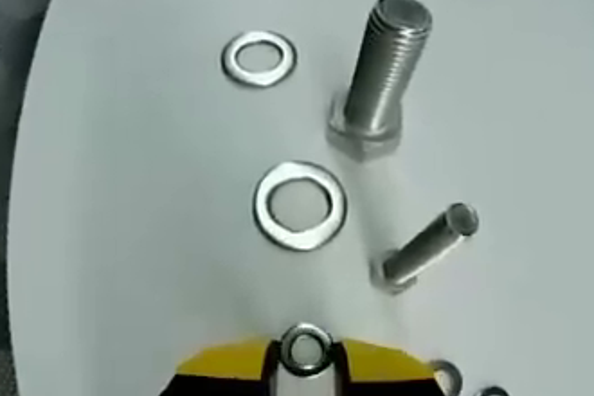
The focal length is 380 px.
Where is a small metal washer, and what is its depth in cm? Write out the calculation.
Position in the image: (283, 173)
Edge pixels: (267, 173), (330, 237)
Apparent size = sqrt((330 - 267)^2 + (237 - 173)^2) = 90 px
Physical size ≈ 3.5 cm
Depth = focal length * physical size / apparent size = 380 * 3.5 / 90 = 14.8 cm
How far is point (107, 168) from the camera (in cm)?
15.3
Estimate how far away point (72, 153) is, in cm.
15.6
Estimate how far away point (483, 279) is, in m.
0.136
